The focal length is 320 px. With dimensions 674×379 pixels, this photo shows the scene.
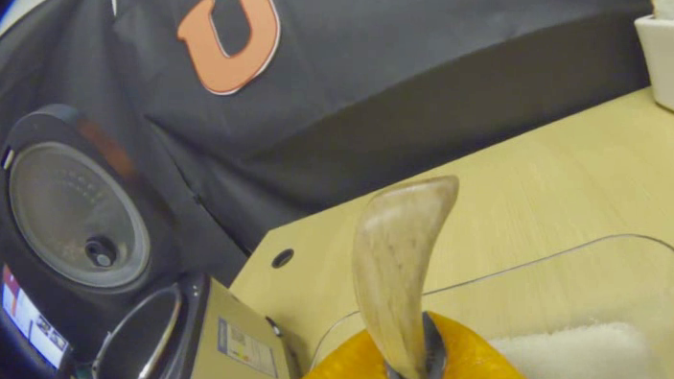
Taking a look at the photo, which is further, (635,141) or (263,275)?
(263,275)

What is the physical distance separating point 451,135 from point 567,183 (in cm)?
25.9

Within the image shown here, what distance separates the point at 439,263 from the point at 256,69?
0.570 metres

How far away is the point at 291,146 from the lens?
700mm

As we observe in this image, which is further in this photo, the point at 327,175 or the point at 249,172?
the point at 249,172

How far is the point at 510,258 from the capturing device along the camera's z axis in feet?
0.932

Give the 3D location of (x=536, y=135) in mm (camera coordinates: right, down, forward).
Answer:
(339, -112, 461)

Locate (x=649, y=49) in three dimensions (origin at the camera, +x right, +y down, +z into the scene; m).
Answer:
(0.409, -0.237, 0.228)

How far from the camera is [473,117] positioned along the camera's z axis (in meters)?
0.506

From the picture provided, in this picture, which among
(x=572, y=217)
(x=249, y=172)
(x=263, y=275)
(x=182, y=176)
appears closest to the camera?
(x=572, y=217)

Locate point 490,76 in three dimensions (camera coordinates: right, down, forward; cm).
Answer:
(24.1, -21.7, 44.5)

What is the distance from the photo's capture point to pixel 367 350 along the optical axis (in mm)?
102

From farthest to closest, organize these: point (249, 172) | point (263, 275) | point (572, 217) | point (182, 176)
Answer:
point (182, 176) > point (249, 172) > point (263, 275) > point (572, 217)

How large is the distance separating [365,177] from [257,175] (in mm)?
301

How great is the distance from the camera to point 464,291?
288 mm

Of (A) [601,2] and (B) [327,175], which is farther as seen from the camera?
(B) [327,175]

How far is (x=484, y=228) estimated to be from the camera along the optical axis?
0.350 m

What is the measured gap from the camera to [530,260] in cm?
26.5

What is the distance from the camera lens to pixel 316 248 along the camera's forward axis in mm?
546

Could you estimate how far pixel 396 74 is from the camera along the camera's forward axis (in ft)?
1.676

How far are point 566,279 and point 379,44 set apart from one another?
19.23 inches

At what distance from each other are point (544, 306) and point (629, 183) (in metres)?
0.208

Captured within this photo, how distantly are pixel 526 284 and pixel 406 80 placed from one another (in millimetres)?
418
